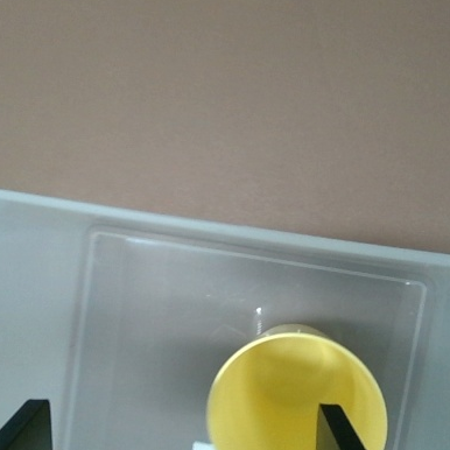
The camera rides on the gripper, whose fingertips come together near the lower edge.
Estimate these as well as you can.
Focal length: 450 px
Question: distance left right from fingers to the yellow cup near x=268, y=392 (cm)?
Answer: Right by 4.4 centimetres.

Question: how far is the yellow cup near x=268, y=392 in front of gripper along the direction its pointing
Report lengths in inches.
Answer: 4.3 inches.

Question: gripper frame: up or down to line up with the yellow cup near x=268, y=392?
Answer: Down.

